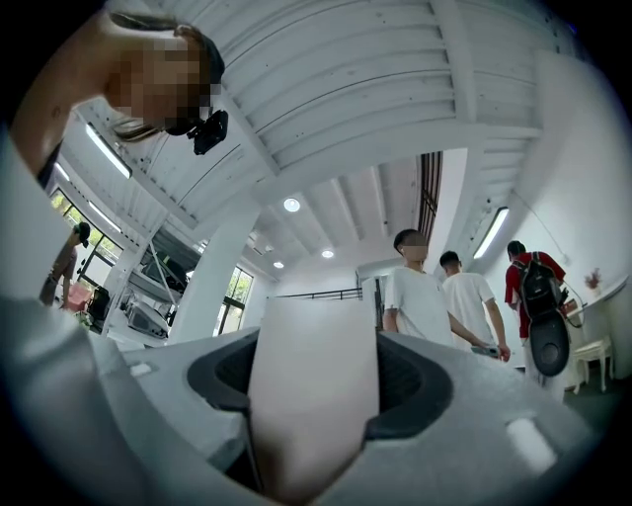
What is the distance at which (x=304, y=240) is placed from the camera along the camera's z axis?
7924mm

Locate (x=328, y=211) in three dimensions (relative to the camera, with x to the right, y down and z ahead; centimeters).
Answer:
(46.2, -189.1, 659.6)

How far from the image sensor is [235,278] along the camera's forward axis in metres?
7.411

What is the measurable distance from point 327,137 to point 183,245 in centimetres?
170.9

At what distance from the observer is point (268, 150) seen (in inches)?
54.34

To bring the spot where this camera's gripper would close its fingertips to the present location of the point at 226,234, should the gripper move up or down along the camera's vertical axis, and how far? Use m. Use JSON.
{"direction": "up", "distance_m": 0.229}

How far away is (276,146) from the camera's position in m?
1.349

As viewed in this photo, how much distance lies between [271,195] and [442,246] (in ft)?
8.918

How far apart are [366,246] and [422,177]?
546.0 centimetres

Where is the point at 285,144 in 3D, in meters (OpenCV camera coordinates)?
(-0.335, -1.132, 1.331)

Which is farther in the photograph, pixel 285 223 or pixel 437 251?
pixel 285 223

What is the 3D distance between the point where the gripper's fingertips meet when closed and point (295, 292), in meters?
8.326

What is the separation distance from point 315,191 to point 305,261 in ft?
14.269

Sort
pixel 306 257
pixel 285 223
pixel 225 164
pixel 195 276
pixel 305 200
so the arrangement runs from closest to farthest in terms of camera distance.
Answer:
pixel 195 276 → pixel 225 164 → pixel 305 200 → pixel 285 223 → pixel 306 257

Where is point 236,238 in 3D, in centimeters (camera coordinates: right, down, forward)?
(-78.2, -14.5, 132.3)

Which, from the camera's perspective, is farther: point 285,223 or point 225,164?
point 285,223

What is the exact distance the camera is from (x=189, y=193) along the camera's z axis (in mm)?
1810

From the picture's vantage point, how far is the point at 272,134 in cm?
124.4

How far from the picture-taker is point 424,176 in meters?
2.346

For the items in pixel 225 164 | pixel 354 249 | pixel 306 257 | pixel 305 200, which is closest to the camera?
pixel 225 164

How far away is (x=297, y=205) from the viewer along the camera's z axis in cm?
469.7

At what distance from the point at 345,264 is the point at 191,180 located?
23.550 feet

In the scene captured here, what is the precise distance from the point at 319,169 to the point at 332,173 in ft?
0.432

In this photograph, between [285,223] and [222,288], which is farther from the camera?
[285,223]

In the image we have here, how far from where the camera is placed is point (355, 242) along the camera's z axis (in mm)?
8135

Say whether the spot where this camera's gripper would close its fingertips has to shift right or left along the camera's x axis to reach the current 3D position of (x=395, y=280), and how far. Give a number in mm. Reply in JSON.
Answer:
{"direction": "right", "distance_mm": 464}

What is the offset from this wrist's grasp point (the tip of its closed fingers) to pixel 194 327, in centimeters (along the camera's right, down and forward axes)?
(-84.7, 45.6, 68.4)
